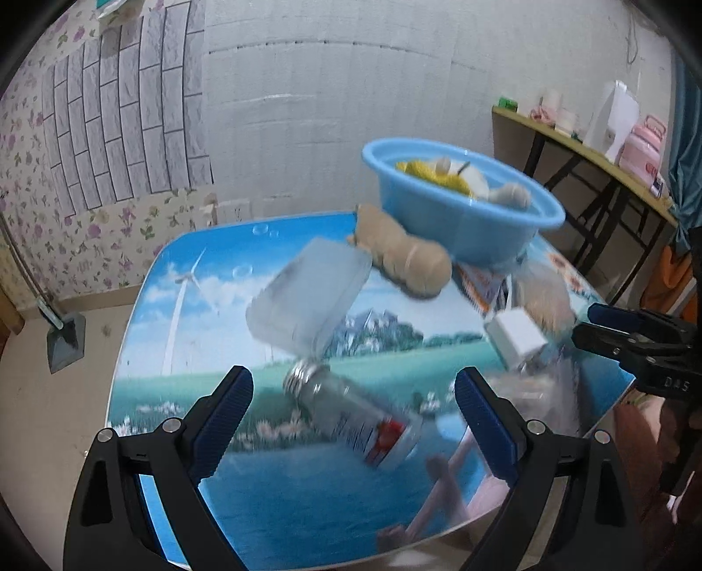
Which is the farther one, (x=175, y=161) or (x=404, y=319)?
(x=175, y=161)

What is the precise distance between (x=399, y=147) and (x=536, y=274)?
24.7 centimetres

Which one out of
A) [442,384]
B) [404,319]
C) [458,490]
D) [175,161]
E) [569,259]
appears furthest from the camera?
[569,259]

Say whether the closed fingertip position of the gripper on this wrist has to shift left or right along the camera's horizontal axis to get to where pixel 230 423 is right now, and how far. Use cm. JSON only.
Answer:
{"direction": "left", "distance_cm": 4.4}

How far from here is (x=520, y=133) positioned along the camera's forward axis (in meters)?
0.723

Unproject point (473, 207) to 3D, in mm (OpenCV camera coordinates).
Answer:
(94, -67, 187)

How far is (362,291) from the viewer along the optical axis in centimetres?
24.3

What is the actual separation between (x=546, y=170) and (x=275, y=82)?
103.3 cm

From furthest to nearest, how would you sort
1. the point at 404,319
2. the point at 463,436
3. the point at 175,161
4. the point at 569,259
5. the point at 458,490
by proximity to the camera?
the point at 569,259, the point at 175,161, the point at 404,319, the point at 463,436, the point at 458,490

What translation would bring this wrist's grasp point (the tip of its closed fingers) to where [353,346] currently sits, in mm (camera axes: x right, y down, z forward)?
(2, 5, 69)

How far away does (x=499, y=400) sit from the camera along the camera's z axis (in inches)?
3.13

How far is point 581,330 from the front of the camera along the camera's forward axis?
0.458 ft

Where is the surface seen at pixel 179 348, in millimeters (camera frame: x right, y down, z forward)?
(-139, 44, 183)

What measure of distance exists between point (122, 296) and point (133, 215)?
15.85 inches

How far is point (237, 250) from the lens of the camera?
27.8cm

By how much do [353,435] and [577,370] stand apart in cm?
22.6

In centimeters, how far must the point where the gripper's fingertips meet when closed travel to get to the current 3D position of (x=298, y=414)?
6.1

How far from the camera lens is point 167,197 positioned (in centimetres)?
64.6

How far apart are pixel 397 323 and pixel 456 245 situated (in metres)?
0.097

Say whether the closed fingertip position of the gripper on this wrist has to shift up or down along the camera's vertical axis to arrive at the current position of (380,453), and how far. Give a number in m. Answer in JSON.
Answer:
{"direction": "down", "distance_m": 0.048}

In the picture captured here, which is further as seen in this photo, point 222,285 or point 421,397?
point 222,285

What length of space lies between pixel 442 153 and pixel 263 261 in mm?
308

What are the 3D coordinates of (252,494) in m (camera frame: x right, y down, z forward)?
(-0.058, 0.116, 0.116)

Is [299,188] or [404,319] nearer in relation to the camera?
[404,319]

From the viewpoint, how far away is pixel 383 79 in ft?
1.839

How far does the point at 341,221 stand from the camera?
33.5 cm

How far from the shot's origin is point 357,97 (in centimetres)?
59.1
